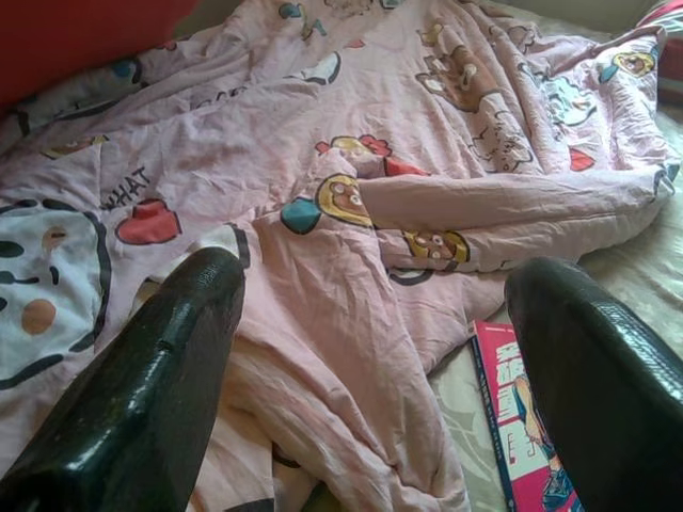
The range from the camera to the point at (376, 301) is 14.8 inches.
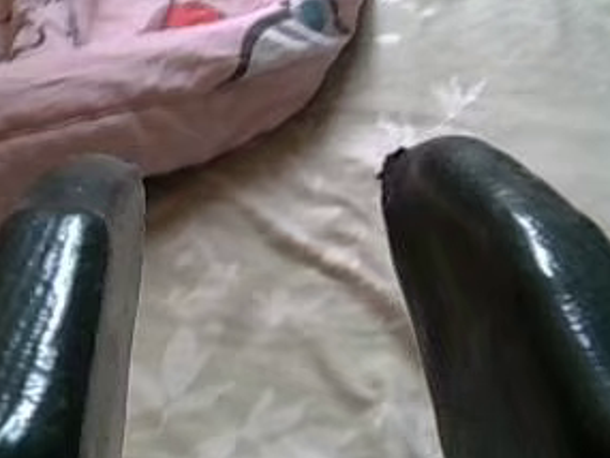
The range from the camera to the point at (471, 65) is 30.1 inches.
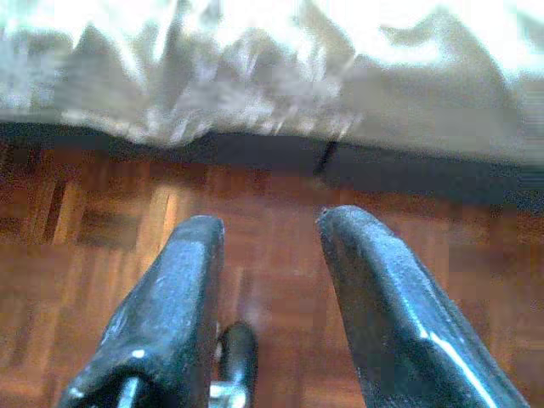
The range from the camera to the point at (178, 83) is 15.0 inches.
